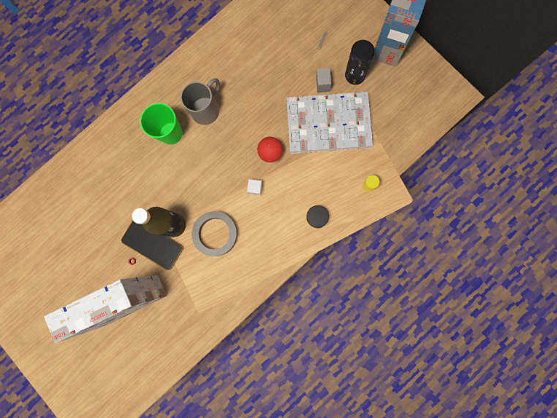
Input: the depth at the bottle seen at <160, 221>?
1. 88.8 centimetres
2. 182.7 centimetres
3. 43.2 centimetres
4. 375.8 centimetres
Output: 1
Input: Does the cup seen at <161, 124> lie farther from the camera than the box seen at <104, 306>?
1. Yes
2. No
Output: 1
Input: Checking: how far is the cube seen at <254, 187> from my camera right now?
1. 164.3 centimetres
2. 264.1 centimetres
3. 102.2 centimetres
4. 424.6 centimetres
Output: 3
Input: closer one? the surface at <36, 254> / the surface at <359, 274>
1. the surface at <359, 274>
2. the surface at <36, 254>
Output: 2
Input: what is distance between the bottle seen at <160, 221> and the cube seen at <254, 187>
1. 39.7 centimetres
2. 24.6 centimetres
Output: 2
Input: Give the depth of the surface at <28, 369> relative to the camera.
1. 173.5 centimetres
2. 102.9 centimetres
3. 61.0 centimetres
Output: 2
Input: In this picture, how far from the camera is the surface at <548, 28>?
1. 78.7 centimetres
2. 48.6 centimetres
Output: 1
